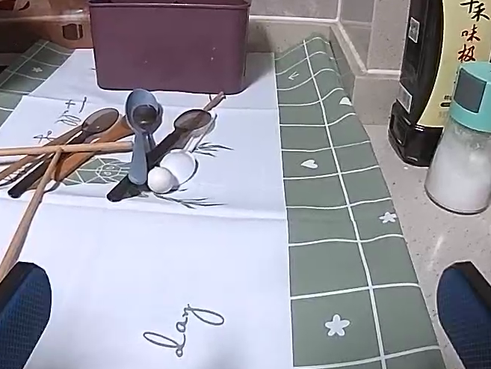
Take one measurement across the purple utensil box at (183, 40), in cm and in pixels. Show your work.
Physical size: about 17.9 cm
Opposite edges: (92, 38), (246, 43)
Apparent size = sqrt((246 - 92)^2 + (43 - 38)^2) = 154 px
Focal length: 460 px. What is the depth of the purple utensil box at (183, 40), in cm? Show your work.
Distance = focal length * physical size / apparent size = 460 * 17.9 / 154 = 53.5 cm
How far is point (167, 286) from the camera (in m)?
0.271
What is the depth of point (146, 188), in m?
0.365
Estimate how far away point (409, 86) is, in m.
0.394
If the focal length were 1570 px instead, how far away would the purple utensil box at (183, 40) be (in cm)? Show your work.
Distance = focal length * physical size / apparent size = 1570 * 17.9 / 154 = 182.5 cm
